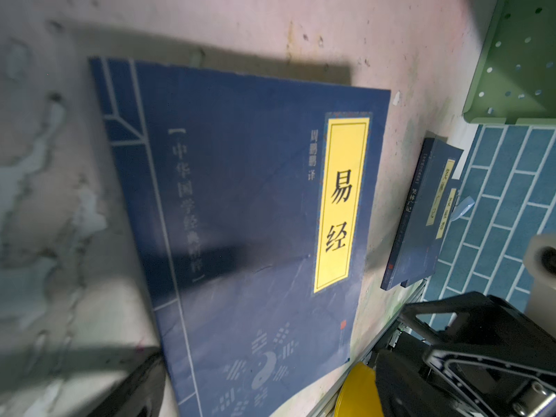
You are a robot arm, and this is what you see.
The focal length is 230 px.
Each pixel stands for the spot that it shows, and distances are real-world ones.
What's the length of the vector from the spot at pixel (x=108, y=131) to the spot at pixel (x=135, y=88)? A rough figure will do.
1cm
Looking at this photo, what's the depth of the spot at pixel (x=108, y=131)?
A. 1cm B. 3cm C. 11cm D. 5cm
D
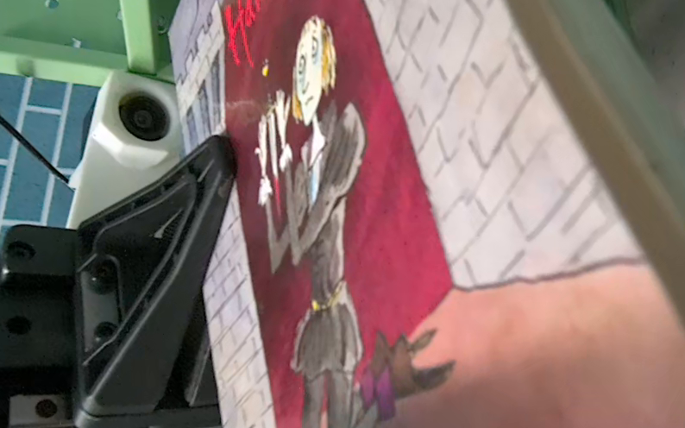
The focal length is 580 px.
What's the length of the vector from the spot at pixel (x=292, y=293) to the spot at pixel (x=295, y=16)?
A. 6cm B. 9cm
A
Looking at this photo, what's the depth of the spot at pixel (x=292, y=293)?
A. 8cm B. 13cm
B
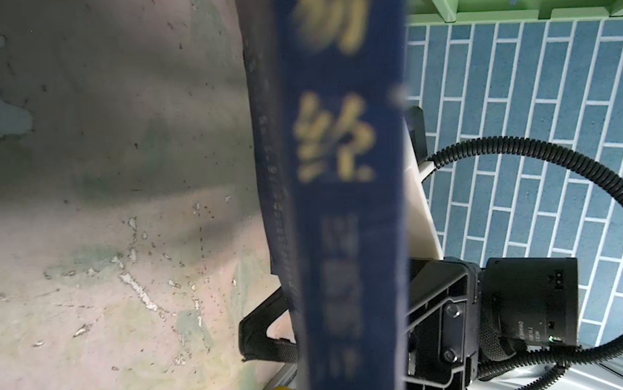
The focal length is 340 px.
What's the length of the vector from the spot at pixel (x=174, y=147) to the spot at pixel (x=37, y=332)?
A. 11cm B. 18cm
A
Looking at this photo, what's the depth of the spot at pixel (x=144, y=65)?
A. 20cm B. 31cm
A
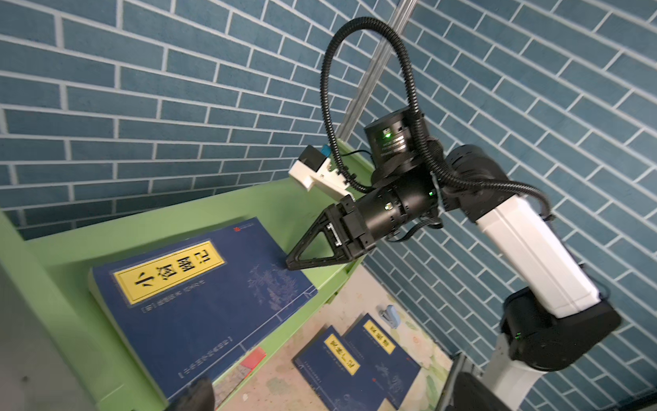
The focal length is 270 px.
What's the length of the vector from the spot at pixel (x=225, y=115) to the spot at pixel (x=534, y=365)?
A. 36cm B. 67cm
B
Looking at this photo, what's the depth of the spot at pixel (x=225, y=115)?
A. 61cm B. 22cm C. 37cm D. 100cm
A
